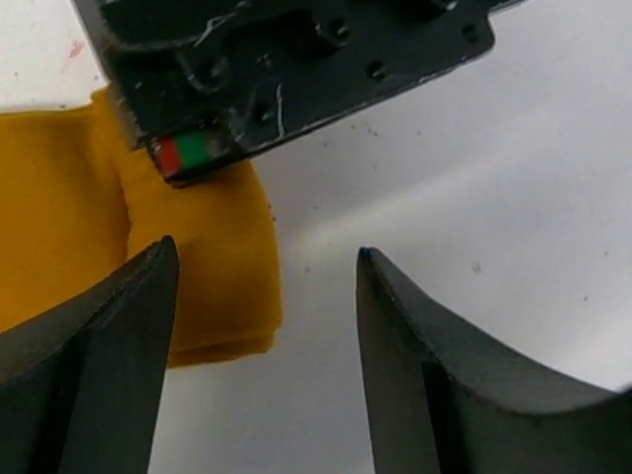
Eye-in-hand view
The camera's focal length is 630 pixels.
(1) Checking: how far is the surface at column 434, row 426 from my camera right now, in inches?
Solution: Roughly 2.8 inches.
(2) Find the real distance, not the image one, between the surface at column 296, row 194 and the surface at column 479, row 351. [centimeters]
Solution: Best guess: 12.4 centimeters.
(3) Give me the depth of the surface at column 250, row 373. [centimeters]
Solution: 19.8 centimeters from the camera.
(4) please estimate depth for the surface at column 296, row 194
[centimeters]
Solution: Maybe 20.5 centimeters.
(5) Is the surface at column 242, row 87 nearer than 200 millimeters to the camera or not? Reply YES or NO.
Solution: YES
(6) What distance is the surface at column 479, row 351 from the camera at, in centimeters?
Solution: About 8.9 centimeters from the camera.
